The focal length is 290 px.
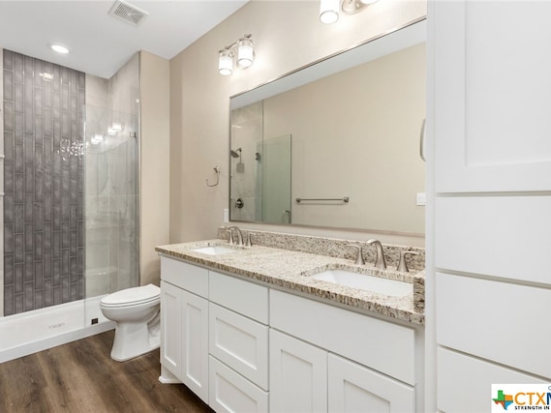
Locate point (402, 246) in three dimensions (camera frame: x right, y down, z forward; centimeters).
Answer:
(58, 18, 137)

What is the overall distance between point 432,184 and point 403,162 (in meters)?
0.63

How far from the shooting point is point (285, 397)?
1.15 metres

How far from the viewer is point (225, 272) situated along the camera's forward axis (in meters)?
1.40

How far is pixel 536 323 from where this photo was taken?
66 cm

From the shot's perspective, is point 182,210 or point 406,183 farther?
point 182,210

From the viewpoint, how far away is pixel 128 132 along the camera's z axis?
2.75 metres

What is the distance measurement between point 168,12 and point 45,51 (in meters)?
1.40

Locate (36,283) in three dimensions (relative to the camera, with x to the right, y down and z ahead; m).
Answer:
(-2.33, 0.76, 2.79)

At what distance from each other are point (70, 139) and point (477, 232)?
11.6 ft

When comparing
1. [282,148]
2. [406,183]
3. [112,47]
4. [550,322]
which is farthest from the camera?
[112,47]

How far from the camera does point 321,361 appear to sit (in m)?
1.04

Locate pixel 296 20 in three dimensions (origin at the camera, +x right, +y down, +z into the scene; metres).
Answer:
(0.13, -1.12, 1.78)

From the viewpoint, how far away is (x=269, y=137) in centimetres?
199

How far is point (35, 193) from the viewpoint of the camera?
276 centimetres

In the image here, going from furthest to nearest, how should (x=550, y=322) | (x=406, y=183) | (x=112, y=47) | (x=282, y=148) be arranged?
(x=112, y=47)
(x=282, y=148)
(x=406, y=183)
(x=550, y=322)

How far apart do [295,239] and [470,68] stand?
1238mm

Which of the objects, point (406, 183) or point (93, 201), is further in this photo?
point (93, 201)

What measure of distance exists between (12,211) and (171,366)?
2210 mm

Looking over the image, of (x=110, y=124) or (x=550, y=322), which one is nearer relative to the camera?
(x=550, y=322)

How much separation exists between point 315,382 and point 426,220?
696mm

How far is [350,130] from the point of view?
1.57 meters

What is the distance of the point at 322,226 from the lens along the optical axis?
1.69m
